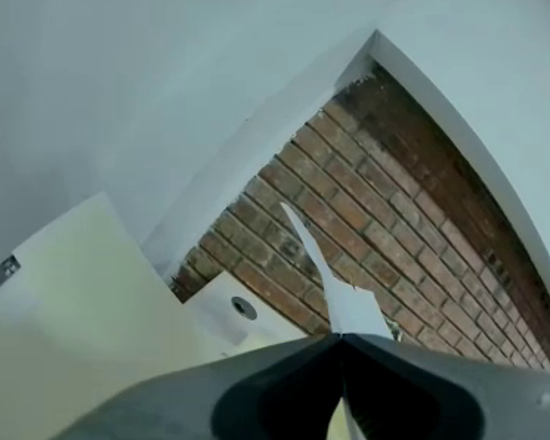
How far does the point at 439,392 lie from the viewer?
0.04 metres

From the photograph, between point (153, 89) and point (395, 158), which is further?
point (395, 158)

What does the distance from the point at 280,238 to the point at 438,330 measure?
0.57 metres

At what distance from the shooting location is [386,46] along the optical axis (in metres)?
0.39

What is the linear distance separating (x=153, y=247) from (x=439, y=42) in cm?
76.1

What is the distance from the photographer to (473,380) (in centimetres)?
4.3

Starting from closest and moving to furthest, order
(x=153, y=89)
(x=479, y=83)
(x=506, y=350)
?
1. (x=153, y=89)
2. (x=479, y=83)
3. (x=506, y=350)

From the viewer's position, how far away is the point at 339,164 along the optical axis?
1.752 feet

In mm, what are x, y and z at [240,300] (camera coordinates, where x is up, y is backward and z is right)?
(-175, -486, -80)

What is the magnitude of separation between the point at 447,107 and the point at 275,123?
1.310 ft

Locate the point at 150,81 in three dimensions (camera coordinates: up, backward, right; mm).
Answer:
(182, -270, -176)

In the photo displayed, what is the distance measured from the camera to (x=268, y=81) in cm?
34.9

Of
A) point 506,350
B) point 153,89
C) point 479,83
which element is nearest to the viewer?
point 153,89

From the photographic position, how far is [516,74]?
0.32 m

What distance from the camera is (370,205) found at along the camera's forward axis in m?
0.53

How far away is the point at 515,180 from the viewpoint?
0.35 meters

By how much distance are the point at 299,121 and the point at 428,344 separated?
2.492ft

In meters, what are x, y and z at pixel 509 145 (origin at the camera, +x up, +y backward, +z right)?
(0.195, -0.346, 0.565)

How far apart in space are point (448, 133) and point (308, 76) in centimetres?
39.8

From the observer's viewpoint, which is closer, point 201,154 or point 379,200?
point 201,154

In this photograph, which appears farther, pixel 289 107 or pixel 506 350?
pixel 506 350

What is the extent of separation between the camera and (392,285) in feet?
1.76

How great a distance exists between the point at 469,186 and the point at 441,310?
0.40 m
